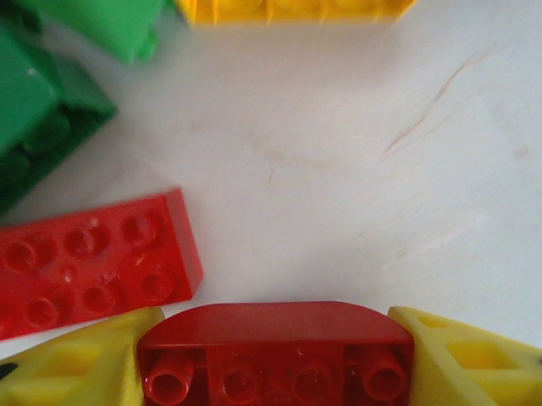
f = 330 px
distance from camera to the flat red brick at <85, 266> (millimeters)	90
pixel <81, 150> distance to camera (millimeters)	105
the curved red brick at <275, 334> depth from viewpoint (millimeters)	75
